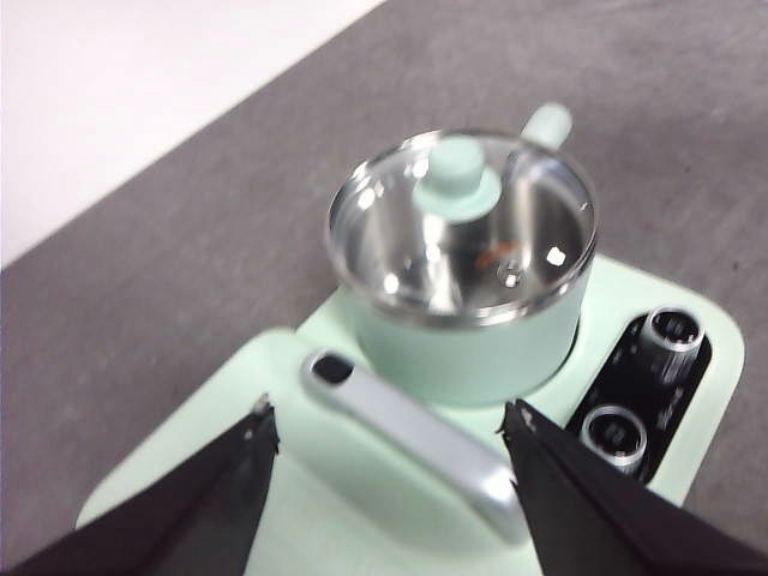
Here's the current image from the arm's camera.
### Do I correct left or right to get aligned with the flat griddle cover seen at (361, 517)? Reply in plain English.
The flat griddle cover seen at (361, 517) is positioned to the gripper's left.

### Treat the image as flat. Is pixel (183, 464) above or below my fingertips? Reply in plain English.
In the image, pixel (183, 464) is below the fingertips.

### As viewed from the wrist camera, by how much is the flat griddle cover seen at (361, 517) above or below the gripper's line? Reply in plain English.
In the gripper's own frame, the flat griddle cover seen at (361, 517)'s up/down displacement from the approach line is 0.130 m down.

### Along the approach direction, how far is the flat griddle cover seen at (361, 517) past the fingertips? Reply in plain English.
Ignoring sideways offset, the flat griddle cover seen at (361, 517) is ahead of the fingertips along the gripper's pointing direction by 0.100 m.

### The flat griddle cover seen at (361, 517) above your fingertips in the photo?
No.

